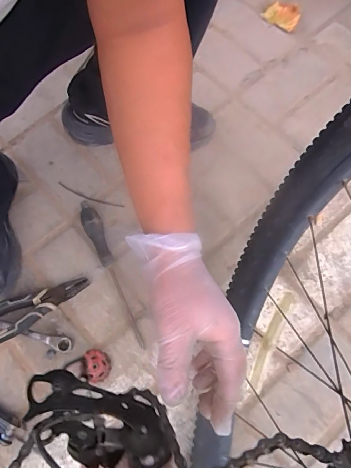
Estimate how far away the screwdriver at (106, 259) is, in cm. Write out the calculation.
Edges: (79, 210), (145, 346)
True size parallel to the image plane ~ 24.2 cm
Apparent size = sqrt((145 - 79)**2 + (346 - 210)**2) = 151 px
Focal length ~ 360 px
Distance from the camera = focal length * true size / apparent size = 360 * 24.2 / 151 = 57.7 cm
